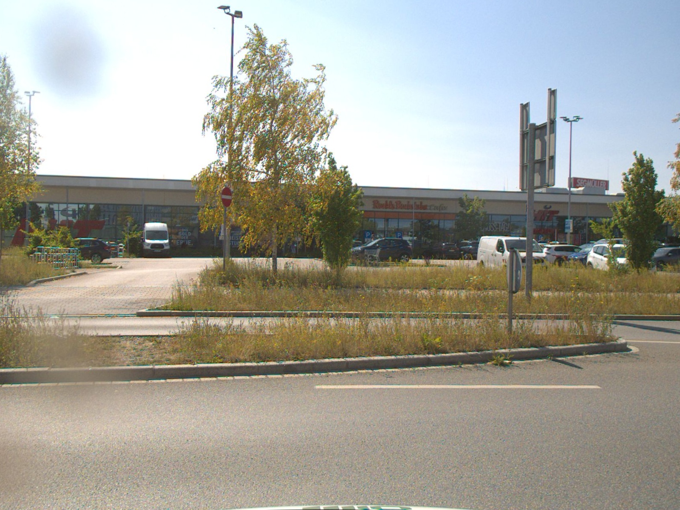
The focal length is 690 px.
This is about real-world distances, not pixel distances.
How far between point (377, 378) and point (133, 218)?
60735 millimetres

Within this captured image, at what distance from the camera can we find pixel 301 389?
6.92 m

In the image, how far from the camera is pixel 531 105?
16857mm

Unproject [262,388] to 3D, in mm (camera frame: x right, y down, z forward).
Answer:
(-782, 1281, 6879)

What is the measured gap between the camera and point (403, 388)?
22.8 ft

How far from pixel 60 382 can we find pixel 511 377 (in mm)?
4758

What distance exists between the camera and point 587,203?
7211 centimetres

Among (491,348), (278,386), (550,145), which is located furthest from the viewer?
(550,145)

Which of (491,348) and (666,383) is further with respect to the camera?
(491,348)

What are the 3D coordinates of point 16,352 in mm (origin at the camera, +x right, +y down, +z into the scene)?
(-3596, 1037, 7545)

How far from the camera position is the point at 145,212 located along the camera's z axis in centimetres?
6489

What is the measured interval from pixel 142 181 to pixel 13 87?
39575 mm

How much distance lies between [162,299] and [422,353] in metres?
9.20

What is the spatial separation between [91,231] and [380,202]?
28.5 meters

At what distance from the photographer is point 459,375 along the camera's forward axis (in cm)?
760

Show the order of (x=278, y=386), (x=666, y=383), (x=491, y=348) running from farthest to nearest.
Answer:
(x=491, y=348), (x=666, y=383), (x=278, y=386)

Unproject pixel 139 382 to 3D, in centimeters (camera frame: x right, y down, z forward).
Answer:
(-206, 125, 699)

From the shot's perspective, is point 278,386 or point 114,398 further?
point 278,386

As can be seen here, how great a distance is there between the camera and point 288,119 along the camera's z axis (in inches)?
855

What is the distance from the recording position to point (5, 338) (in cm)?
755

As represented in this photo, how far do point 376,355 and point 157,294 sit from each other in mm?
10339

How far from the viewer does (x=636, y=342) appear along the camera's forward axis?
10408 mm
